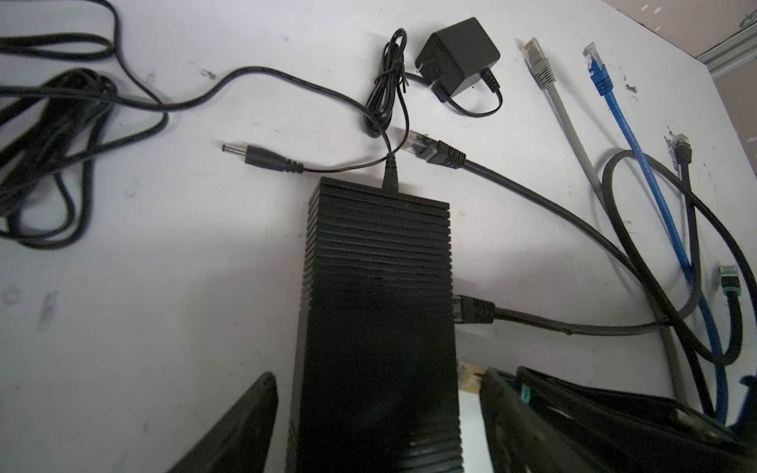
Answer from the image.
Input: If pixels are streamed from the bottom row upward, does the black power adapter arrive after the plug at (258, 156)?
Output: yes
Input: Want the plug closer to the image centre? Push it from which side, left or right?
Output: left
Input: Suppose a detector swapped the horizontal pixel positions of the black power adapter and the plug, with x growing rightward. Would the x-value it gives the black power adapter be too small or too large?
Output: too small
Input: With y pointing up, when moving the mouse from the black power adapter to the plug, is the vertical offset positive or negative?
Output: negative
